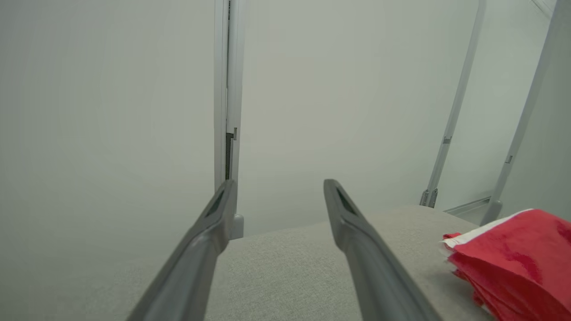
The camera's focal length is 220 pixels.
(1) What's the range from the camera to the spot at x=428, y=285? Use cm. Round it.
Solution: Estimated at 28 centimeters.
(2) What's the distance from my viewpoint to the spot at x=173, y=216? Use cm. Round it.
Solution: About 60 centimeters from the camera.
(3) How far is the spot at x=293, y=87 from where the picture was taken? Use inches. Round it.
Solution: That's 25 inches.
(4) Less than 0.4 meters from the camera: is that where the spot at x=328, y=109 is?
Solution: nope
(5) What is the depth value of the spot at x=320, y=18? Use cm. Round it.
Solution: The spot at x=320, y=18 sits about 60 centimeters away.
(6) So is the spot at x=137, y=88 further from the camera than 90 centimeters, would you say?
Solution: nope
